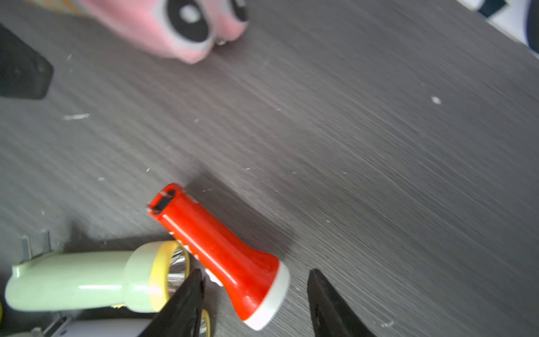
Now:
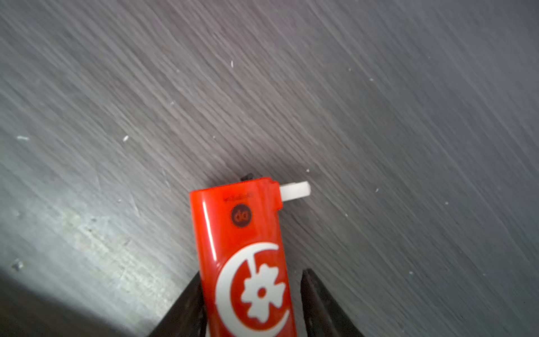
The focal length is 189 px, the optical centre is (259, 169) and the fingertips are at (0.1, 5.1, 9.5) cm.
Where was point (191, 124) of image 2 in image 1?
[179, 156]
